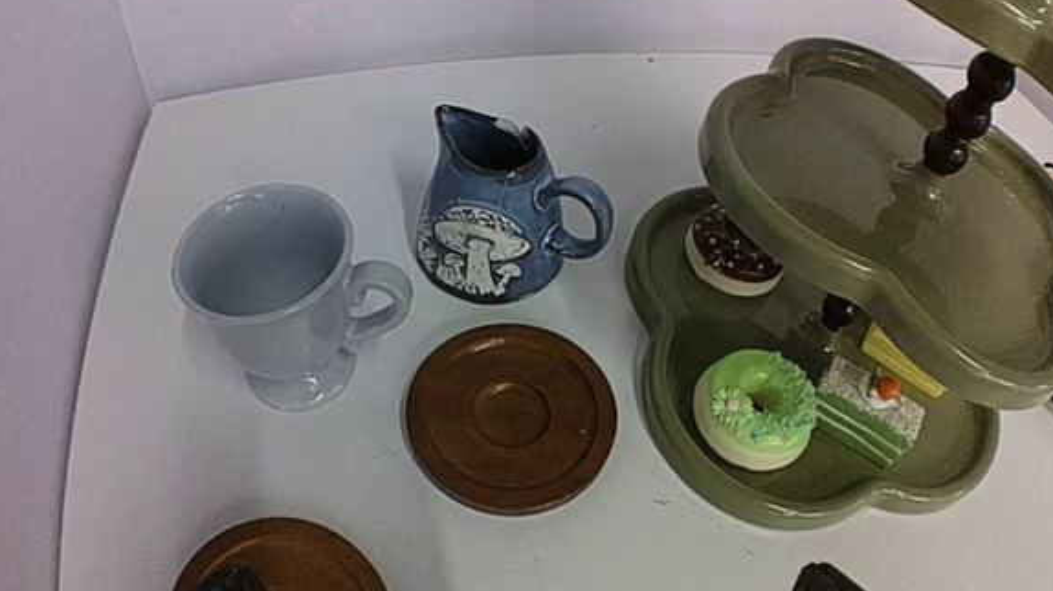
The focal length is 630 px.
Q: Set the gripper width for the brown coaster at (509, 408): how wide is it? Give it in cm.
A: I'd put it at 10.8 centimeters.
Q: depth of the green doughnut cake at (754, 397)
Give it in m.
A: I'd estimate 0.325 meters.
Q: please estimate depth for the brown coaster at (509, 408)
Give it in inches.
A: About 12.9 inches from the camera.
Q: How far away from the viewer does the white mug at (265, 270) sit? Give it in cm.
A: I'd say 31.1 centimeters.
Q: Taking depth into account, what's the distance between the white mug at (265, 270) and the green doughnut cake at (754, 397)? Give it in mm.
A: Straight line: 272 millimeters.
